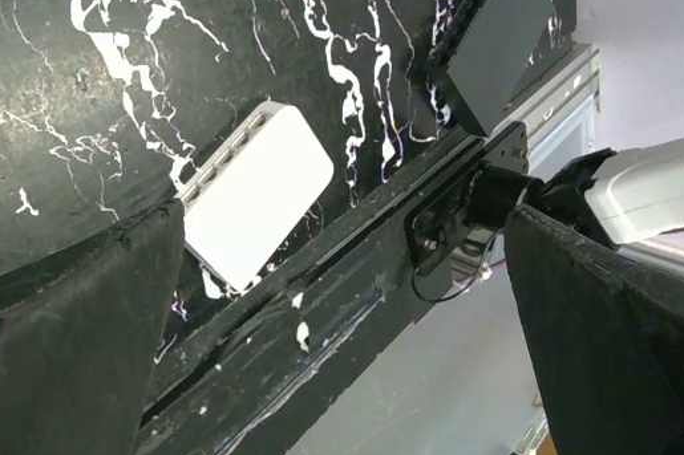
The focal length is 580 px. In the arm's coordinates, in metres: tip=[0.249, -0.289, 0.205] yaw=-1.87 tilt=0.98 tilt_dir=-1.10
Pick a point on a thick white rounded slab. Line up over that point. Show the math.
Thick white rounded slab: pixel (256, 195)
Going straight down, the gripper lands at: (56, 112)
Gap right in the image: about 0.101 m
Gap up in the image: about -0.063 m
Image right, in the arm's axes = (cos(yaw), sin(yaw)) = (cos(-1.87), sin(-1.87)) = (-0.295, -0.956)
Image up, in the arm's axes = (-sin(yaw), cos(yaw)) = (0.956, -0.295)
Move = gap right * image right + gap up * image up = 0.101 * (-0.295, -0.956) + (-0.063) * (0.956, -0.295) = (-0.090, -0.078) m
Goal = tip + move = (0.249, -0.289) + (-0.090, -0.078) = (0.159, -0.367) m
Distance to move = sqrt((-0.090)^2 + (-0.078)^2) = 0.119 m
Lined up to begin with (within 0.02 m)? 0.119 >= 0.02, so no
